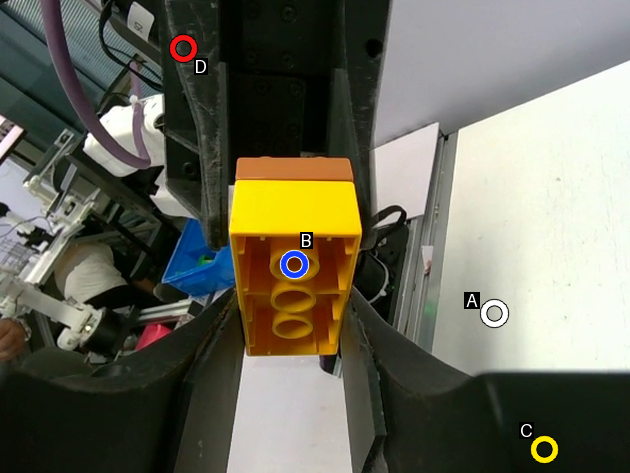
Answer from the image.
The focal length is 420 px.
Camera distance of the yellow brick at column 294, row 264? Relative to the camera, the yellow brick at column 294, row 264 sits at a depth of 11.1 cm.
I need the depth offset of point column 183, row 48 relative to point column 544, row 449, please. Point column 183, row 48 sits deeper in the scene than point column 544, row 449, by 11.4 cm.
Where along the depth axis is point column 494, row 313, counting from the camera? Point column 494, row 313 is at a depth of 43.1 cm.
